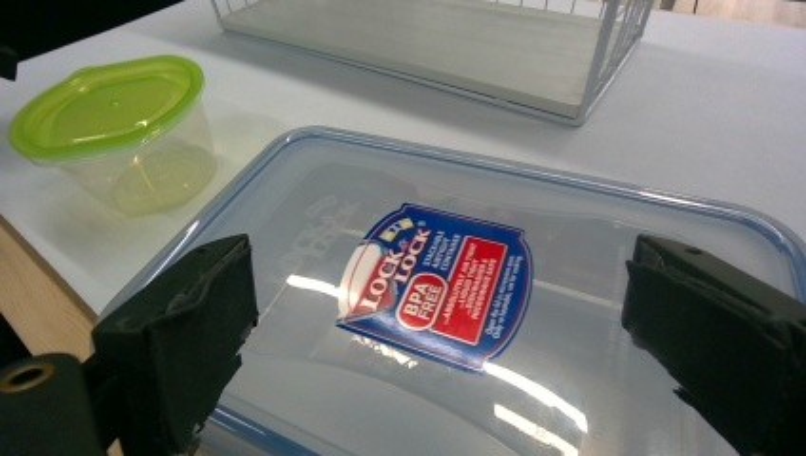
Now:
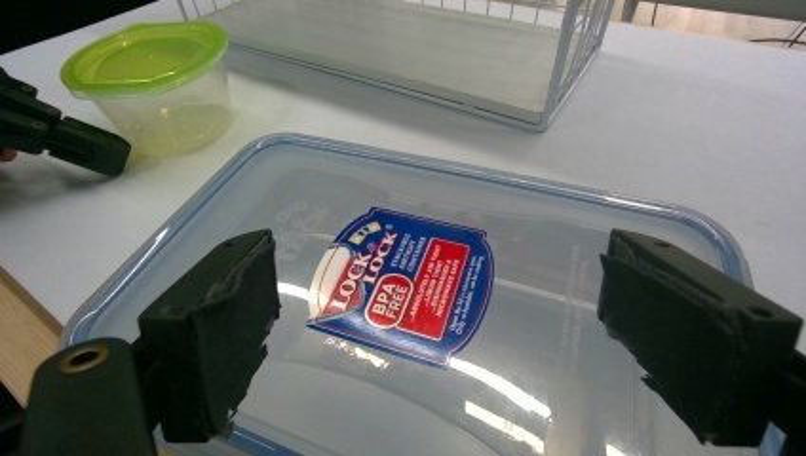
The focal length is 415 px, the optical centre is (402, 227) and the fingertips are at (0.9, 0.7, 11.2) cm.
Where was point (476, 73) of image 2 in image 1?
[509, 65]
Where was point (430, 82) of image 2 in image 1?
[460, 75]
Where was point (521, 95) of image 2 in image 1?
[557, 88]
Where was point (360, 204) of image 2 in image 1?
[391, 199]
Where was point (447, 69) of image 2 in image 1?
[479, 61]
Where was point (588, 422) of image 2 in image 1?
[629, 433]
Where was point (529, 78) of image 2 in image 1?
[565, 71]
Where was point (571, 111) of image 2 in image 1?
[610, 104]
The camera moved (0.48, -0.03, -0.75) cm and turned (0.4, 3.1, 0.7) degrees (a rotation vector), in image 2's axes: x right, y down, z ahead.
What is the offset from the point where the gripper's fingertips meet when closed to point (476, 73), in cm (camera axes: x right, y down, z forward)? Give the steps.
Match in image 1: (509, 65)
Lens distortion: small
With the camera's turn undone = (509, 65) rotated by (-0.4, -3.1, -0.7) degrees = (483, 69)
Parallax in x = 483 − 476 = 7 px, too small to triangulate
Depth by eye ≈ 33.7 cm
Right of the camera = (x − centre x) × depth / focal length = (476 − 402) × 33.7 / 415 = 6.0 cm
Down from the camera = (y − centre y) × depth / focal length = (73 − 227) × 33.7 / 415 = -12.5 cm
Offset = (right, down, depth) − fingertips = (6.0, -12.5, 33.7) − (0.9, 0.7, 11.2) = (5.1, -13.2, 22.5) cm
Is that point where the fingertips would close? no
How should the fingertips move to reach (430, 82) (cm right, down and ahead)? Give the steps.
Match in image 1: (460, 75)
Lens distortion: small
With the camera's turn undone = (460, 75) rotated by (-0.4, -3.1, -0.7) degrees = (435, 79)
Parallax in x = 435 − 430 = 5 px, too small to triangulate
Depth by eye ≈ 32.7 cm
Right of the camera = (x − centre x) × depth / focal length = (430 − 402) × 32.7 / 415 = 2.2 cm
Down from the camera = (y − centre y) × depth / focal length = (82 − 227) × 32.7 / 415 = -11.4 cm
Offset = (right, down, depth) − fingertips = (2.2, -11.4, 32.7) − (0.9, 0.7, 11.2) = (1.3, -12.1, 21.5) cm
Is that point where the fingertips would close? no
